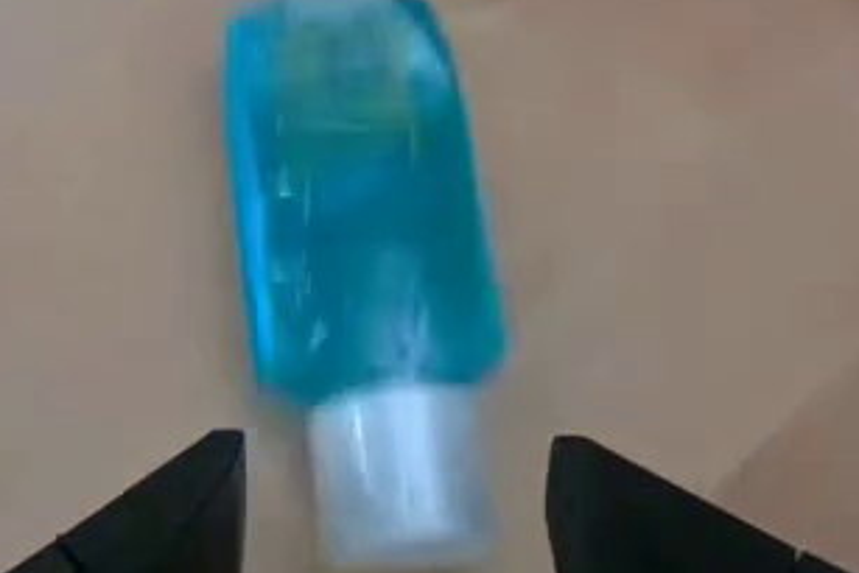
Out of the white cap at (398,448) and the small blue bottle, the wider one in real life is the small blue bottle.
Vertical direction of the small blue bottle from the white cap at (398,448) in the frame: up
